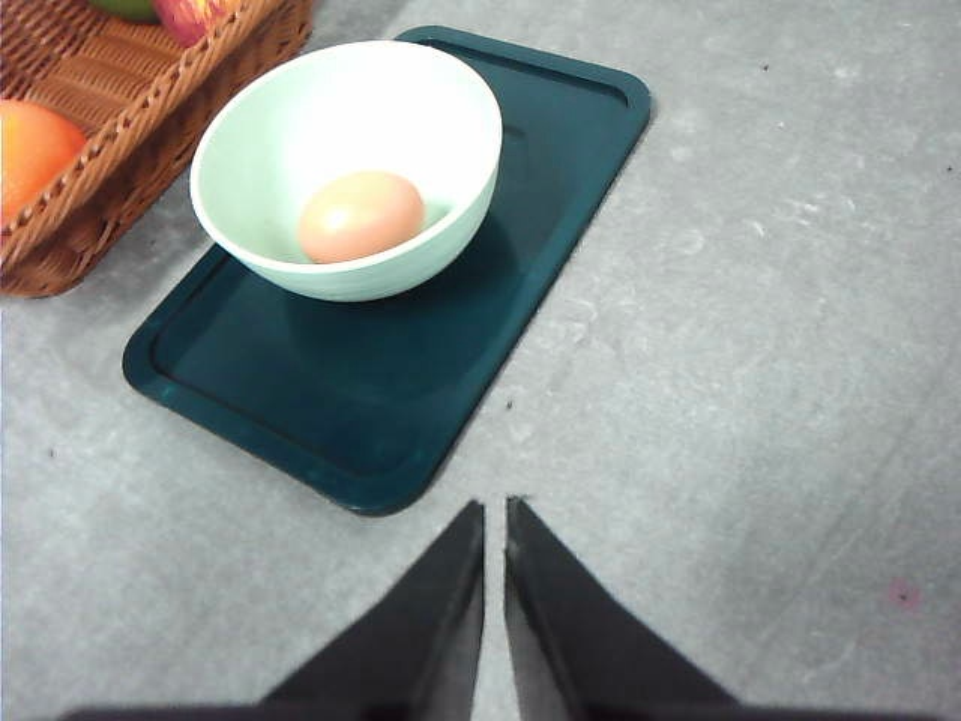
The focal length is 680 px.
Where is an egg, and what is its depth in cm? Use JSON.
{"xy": [362, 215], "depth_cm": 30.1}
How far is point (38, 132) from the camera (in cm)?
31.7
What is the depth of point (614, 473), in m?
0.270
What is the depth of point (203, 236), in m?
0.358
